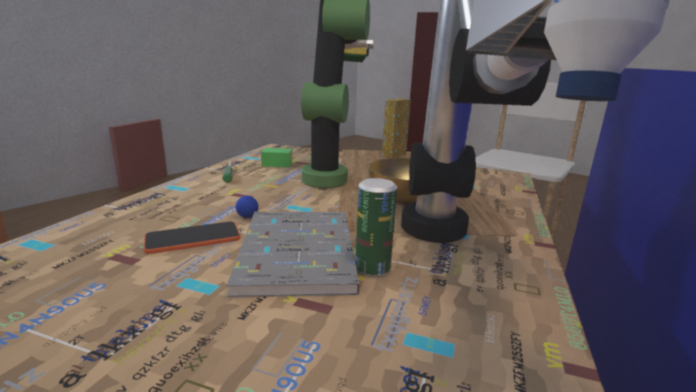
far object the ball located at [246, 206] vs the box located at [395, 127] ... the box
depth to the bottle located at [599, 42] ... 0.198 m
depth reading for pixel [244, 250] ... 0.582 m
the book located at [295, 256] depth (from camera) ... 0.571 m
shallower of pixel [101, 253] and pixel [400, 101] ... pixel [101, 253]
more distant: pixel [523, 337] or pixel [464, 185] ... pixel [464, 185]
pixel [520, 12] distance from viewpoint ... 0.240 m
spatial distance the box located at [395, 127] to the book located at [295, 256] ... 0.716 m
